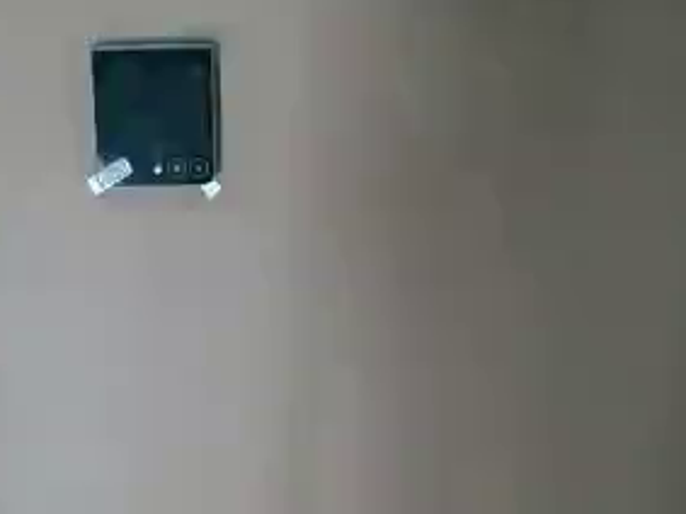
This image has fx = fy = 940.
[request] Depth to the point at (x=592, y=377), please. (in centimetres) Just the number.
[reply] 62.0
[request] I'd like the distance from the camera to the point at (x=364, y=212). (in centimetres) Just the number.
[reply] 59.5
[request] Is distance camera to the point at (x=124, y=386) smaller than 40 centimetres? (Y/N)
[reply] N.
